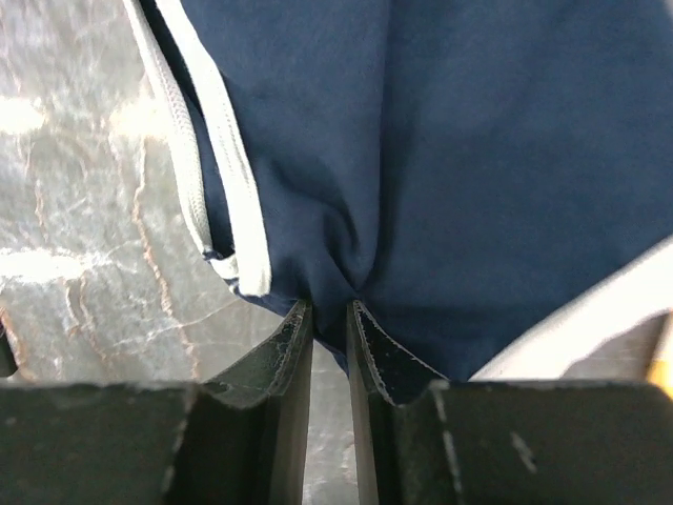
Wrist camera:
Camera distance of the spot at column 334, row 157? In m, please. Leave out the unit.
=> 0.127
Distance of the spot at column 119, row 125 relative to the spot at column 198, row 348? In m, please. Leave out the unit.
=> 0.089
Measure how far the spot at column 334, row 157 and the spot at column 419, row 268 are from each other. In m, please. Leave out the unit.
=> 0.050
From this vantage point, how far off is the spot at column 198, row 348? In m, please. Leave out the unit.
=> 0.167
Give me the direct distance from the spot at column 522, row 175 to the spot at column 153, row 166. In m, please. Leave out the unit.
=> 0.120
